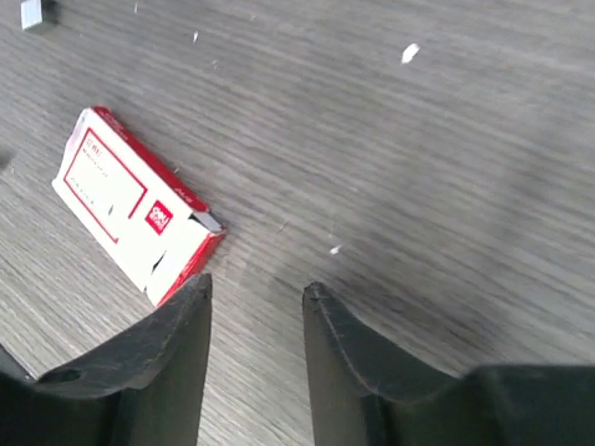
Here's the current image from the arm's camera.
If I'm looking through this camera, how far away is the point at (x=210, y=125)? 17.5cm
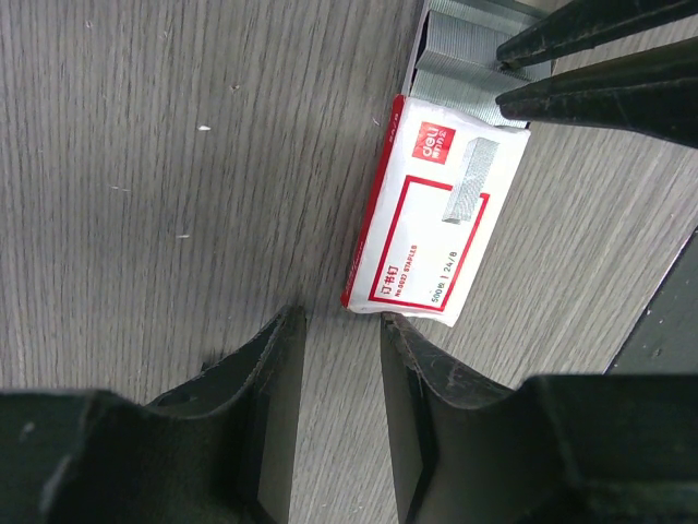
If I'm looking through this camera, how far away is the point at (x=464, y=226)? 13.1cm
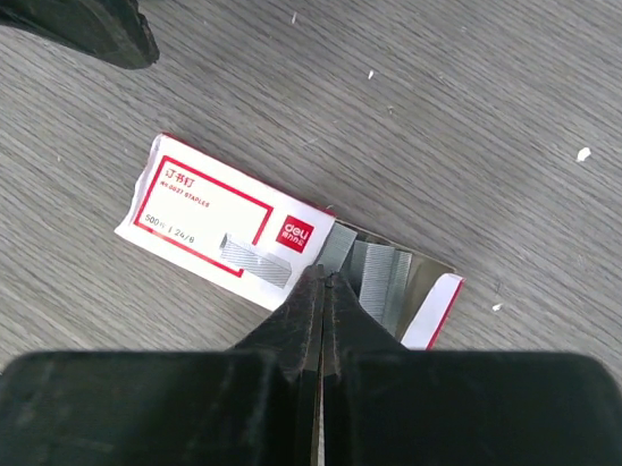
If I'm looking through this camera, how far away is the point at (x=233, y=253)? 15.8cm
